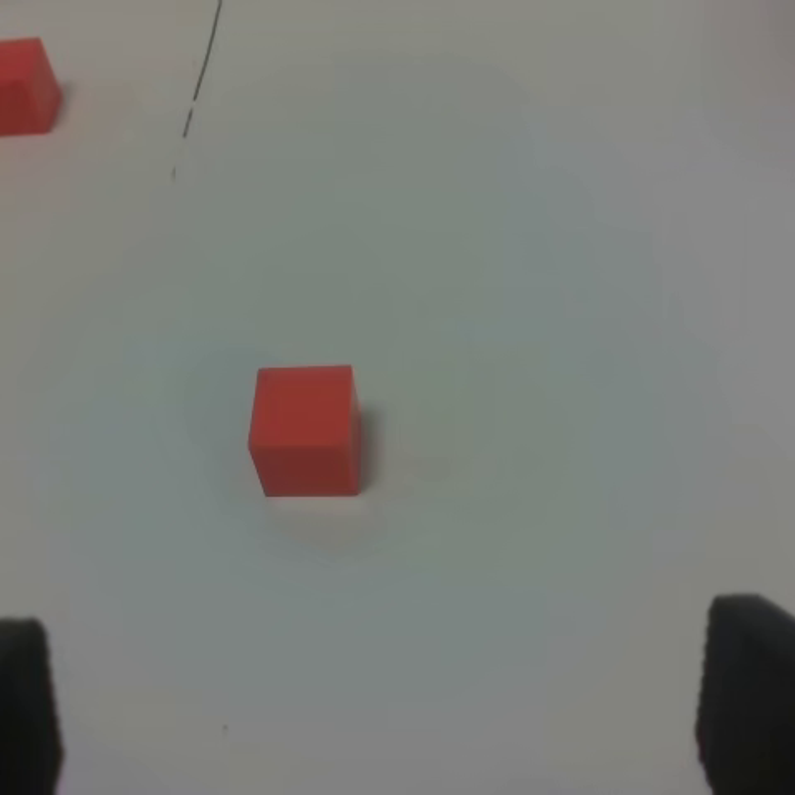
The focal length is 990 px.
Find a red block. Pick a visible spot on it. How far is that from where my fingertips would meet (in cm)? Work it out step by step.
Where the fingertips would meet: at (369, 659), depth: about 12.0 cm
Red block: at (307, 414), depth: about 39.9 cm
Forward = object depth - fingertip depth = 39.9 - 12.0 = 27.9 cm
Right of the fingertips: about -1.4 cm
Down from the fingertips: about -2.6 cm
Distance = sqrt(forward^2 + right^2 + down^2) = sqrt(27.9^2 + (-1.4)^2 + (-2.6)^2) = 28.1 cm
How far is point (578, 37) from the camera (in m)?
0.611
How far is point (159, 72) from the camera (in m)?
0.642
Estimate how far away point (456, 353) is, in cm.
46.3
